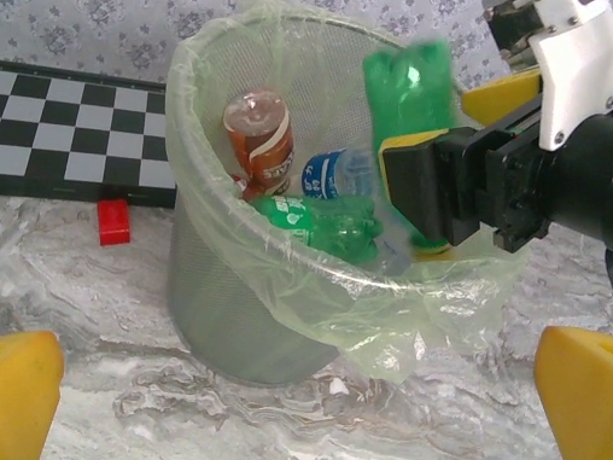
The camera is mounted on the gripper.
the brown bottle @ (258, 137) forward separation from the jaw tips along the tool axis (centimeters) = 32
end effector advance needed to reach the bin @ (181, 128) (centimeters) = 20
the bin @ (181, 128) left/right from fingers (centimeters) = left: 7
the brown bottle @ (258, 137) left/right of gripper = left
